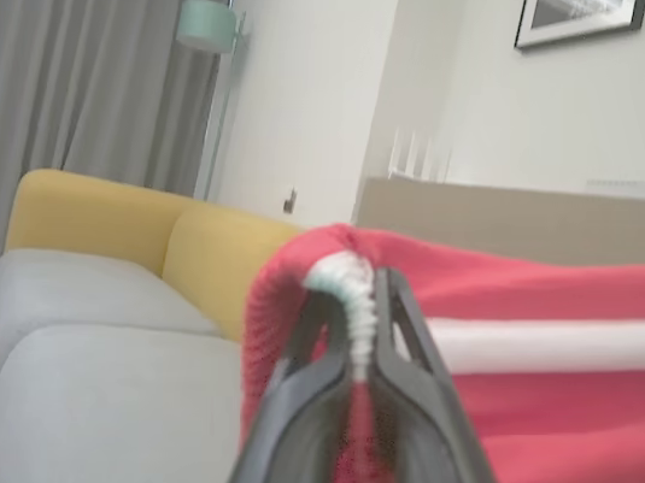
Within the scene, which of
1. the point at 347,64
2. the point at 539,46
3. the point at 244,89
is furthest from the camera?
the point at 244,89

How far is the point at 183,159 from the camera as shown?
357.5 cm

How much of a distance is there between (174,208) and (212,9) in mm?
1094

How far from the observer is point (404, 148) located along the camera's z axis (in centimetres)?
197.6

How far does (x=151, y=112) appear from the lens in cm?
346.5

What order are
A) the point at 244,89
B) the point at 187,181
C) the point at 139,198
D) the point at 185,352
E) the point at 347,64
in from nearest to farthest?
the point at 185,352
the point at 347,64
the point at 139,198
the point at 244,89
the point at 187,181

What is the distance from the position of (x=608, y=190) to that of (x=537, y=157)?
0.46 m

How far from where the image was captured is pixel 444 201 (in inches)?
61.64

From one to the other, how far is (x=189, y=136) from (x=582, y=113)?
2.54 meters

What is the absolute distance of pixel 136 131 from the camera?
343.8 centimetres

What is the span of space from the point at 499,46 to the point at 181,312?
4.243 ft

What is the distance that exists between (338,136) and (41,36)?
6.545ft

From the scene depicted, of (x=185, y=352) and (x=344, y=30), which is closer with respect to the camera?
(x=185, y=352)

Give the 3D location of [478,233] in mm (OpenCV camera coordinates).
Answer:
(382, -20, 1429)

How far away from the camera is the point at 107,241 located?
2.59 m

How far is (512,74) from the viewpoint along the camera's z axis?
5.861 ft

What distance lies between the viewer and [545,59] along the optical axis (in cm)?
168.2

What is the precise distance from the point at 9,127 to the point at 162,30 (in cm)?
99.1

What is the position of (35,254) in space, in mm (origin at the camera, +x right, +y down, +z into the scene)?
(-1060, 50, 2235)

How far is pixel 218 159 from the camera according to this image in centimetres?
332.1

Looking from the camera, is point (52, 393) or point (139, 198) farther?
point (139, 198)

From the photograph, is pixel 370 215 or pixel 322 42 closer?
pixel 370 215

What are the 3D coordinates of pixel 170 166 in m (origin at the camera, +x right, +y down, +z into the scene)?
(-0.894, -0.442, 3.546)
